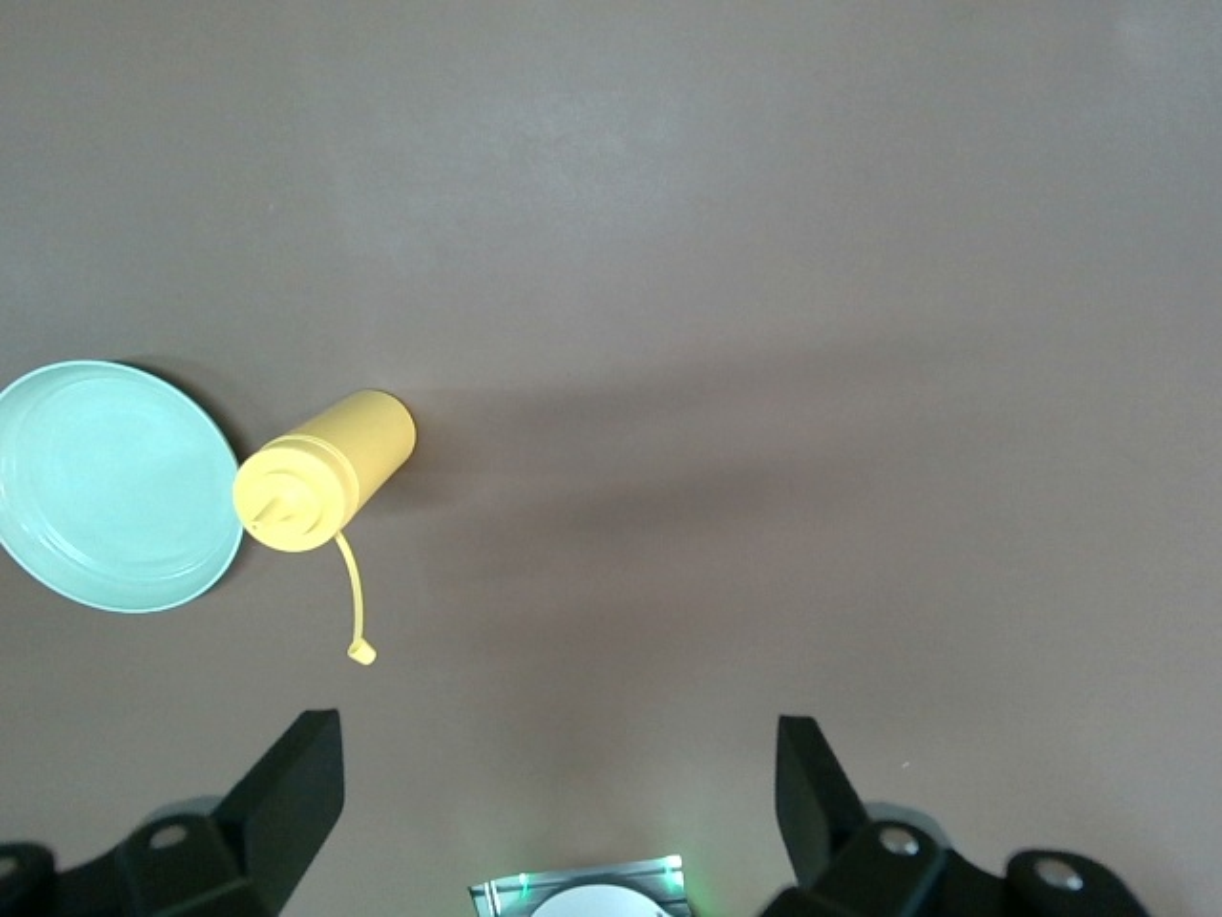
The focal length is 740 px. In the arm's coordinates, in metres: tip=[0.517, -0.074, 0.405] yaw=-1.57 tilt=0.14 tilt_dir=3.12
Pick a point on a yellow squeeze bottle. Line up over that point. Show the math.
Yellow squeeze bottle: pixel (308, 482)
Where the gripper would land: (596, 406)
Error right in the image ≈ -0.154 m
Error up in the image ≈ -0.010 m
Image right, in the arm's axes = (cos(yaw), sin(yaw)) = (cos(-1.57), sin(-1.57)) = (0.001, -1.000)
Image up, in the arm's axes = (-sin(yaw), cos(yaw)) = (1.000, 0.001)
Move = error right × image right + error up × image up = -0.154 × (0.001, -1.000) + (-0.010) × (1.000, 0.001) = (-0.010, 0.154) m
New position = tip + move = (0.517, -0.074) + (-0.010, 0.154) = (0.507, 0.080) m
Distance to move = √((-0.010)² + 0.154²) = 0.154 m
Lined up before the move (within 0.02 m)? 0.154 ≥ 0.02, so no
